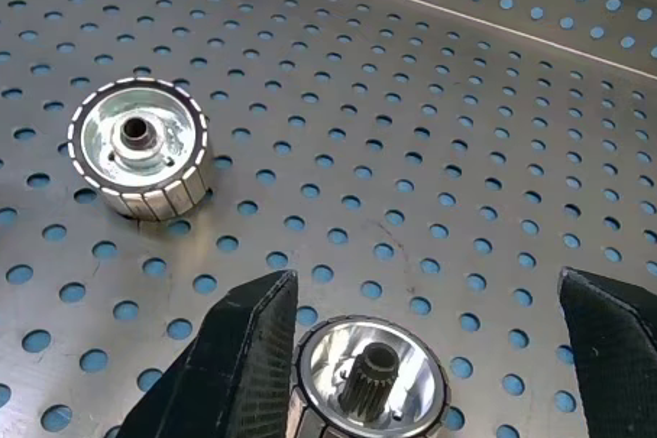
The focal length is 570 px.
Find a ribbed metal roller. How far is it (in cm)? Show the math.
Pixel: (139, 132)
Edge pixels: (68, 149), (209, 149)
Size in the image = 209 − 68 = 141 px
Physical size ≈ 3.7 cm
Depth = focal length × physical size ÷ size in the image = 570 × 3.7 ÷ 141 = 15.0 cm
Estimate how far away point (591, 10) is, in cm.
26.5
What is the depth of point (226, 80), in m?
0.215
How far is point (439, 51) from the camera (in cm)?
25.3
